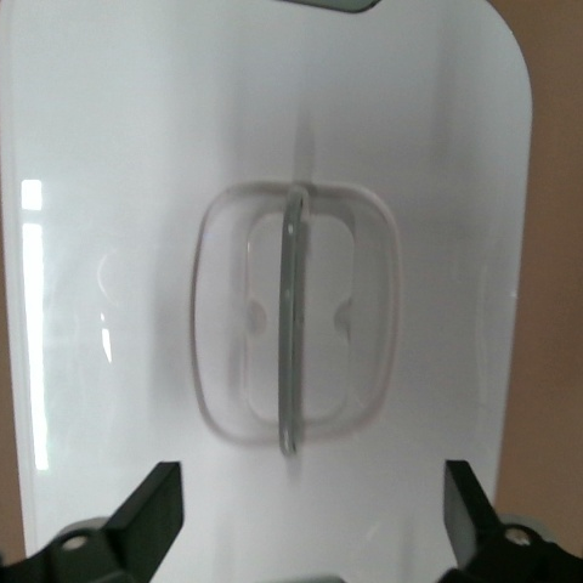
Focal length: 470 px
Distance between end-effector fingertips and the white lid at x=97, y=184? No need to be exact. 15 cm
